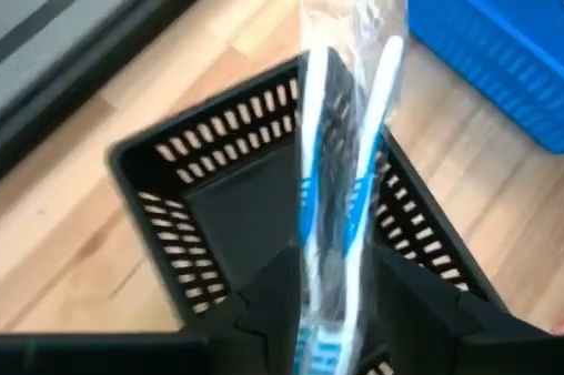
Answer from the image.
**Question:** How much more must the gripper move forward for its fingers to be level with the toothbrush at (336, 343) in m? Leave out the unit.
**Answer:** 0.022

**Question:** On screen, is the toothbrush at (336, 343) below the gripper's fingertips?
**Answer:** Yes

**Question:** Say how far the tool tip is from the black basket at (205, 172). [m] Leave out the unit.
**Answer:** 0.113

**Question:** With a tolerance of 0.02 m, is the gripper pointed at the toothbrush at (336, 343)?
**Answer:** No

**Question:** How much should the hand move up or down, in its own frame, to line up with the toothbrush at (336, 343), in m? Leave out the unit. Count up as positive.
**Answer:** -0.049

